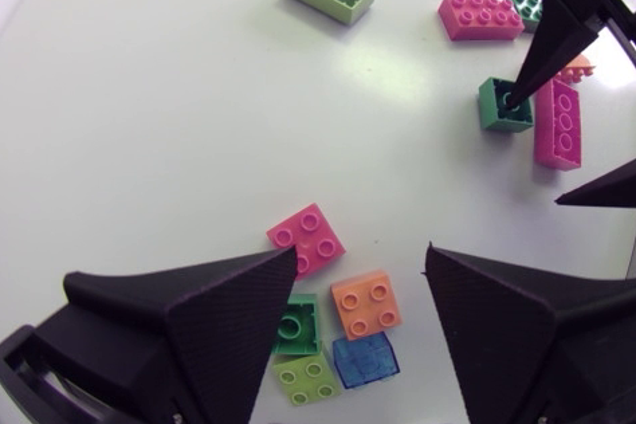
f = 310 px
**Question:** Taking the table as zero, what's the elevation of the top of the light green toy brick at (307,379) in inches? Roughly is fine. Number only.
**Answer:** 1

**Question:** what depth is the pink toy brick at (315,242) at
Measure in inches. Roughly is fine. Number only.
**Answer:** 6

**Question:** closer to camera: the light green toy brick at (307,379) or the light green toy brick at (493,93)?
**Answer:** light green toy brick at (307,379)

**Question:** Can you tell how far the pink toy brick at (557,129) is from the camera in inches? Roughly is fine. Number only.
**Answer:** 7

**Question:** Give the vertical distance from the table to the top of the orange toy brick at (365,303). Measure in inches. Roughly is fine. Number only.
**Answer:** 1

